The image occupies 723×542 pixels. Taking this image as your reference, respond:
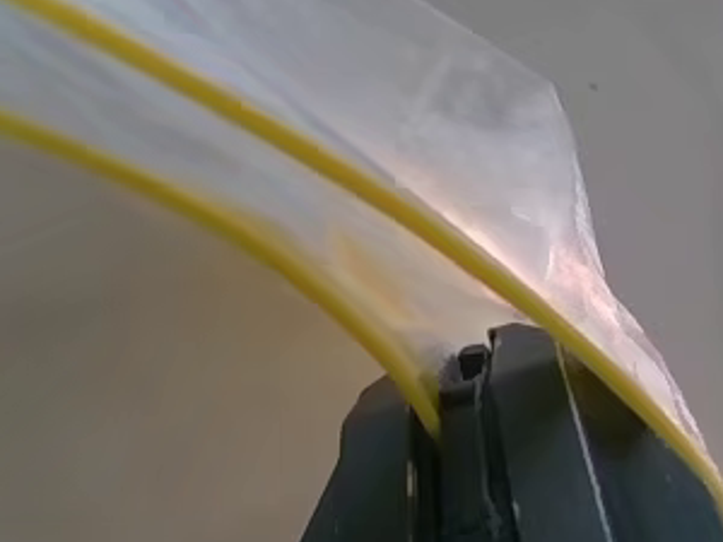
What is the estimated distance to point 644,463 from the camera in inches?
2.56

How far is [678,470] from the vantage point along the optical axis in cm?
6.5

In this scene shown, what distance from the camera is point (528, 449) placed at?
67 mm

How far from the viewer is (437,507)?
0.07 metres
